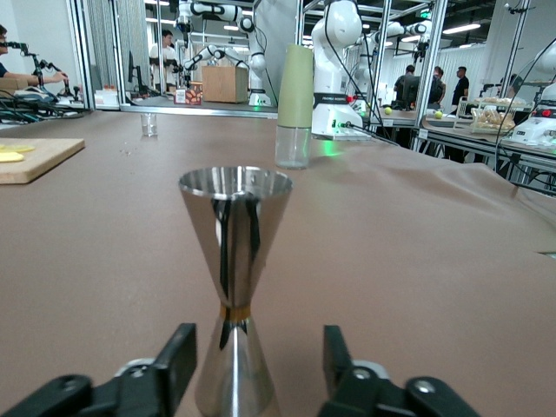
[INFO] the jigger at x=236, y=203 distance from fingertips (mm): 82
